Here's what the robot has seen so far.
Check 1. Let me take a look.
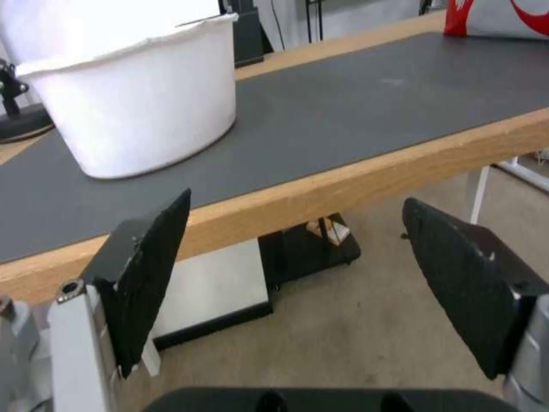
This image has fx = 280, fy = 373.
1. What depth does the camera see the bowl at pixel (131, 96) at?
0.252 m
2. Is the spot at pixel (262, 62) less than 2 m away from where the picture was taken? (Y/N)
Y
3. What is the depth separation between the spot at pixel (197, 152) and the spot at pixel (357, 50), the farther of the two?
0.279 m
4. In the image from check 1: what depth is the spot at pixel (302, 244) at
1.355 m
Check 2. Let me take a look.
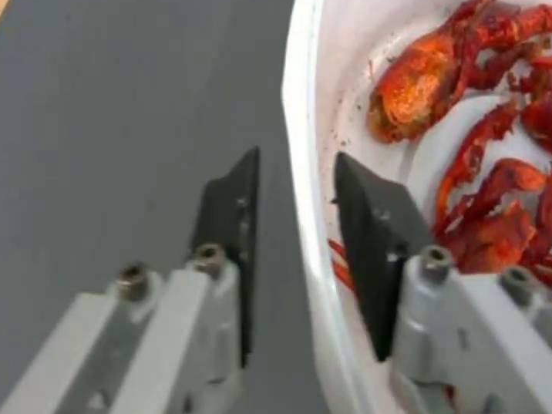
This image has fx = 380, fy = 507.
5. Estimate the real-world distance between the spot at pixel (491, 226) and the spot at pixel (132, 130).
0.162 m
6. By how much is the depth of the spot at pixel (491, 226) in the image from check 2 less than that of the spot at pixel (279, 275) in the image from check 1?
1.088 m
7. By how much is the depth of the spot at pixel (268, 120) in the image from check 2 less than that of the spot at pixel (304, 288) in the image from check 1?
1.051 m
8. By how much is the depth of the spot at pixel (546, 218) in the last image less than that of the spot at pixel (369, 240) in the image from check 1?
1.219 m
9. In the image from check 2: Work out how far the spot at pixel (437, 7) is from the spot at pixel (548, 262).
0.097 m
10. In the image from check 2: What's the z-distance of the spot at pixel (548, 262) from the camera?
0.158 m
